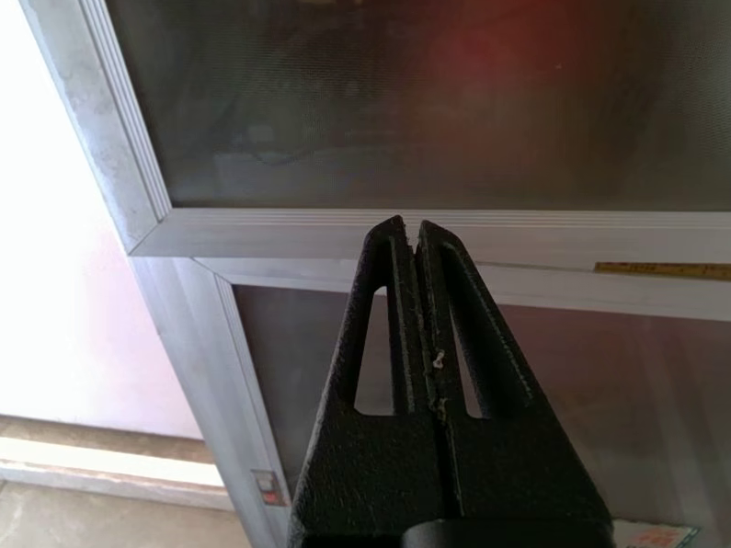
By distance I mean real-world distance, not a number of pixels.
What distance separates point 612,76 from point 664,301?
0.148 m

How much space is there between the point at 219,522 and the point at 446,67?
1125 mm

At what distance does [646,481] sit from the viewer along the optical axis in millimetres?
505

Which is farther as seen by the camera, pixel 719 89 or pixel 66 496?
pixel 66 496

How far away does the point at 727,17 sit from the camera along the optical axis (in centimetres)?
24.0

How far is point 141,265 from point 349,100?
20.4cm

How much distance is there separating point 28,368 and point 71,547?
402 millimetres

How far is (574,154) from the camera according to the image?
282 millimetres

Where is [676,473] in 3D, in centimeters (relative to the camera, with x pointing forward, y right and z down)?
(48.8, 25.2, 16.2)

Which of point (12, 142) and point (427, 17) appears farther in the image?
point (12, 142)

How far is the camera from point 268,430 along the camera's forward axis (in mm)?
529

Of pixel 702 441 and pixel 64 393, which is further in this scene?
pixel 64 393

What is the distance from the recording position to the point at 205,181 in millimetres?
337

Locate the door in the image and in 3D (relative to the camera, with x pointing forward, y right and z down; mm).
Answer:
(507, 62), at (243, 58, -88)

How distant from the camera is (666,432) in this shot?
17.64 inches

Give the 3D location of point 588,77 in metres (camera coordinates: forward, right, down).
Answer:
(0.254, 0.096, -0.085)

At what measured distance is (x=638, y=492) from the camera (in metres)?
0.520

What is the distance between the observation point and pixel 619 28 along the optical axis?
246 millimetres
